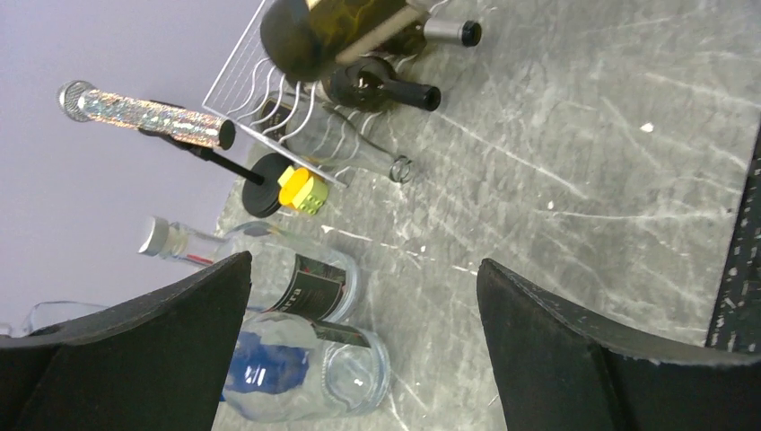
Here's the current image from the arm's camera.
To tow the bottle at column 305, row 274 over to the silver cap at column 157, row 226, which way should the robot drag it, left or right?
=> left
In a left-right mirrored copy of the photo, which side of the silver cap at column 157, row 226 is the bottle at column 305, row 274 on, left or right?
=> left
